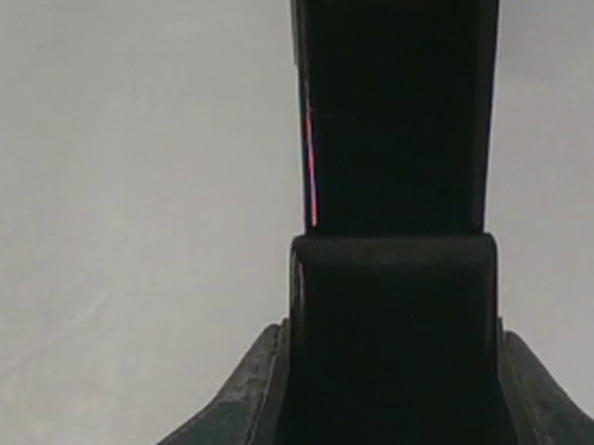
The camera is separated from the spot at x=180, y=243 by 26.0 centimeters.
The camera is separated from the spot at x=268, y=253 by 25.9 centimeters.
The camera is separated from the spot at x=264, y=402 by 10.7 centimeters.
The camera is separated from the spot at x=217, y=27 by 24.2 centimeters.
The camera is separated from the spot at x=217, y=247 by 26.0 centimeters.
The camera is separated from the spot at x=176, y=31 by 24.3 centimeters.
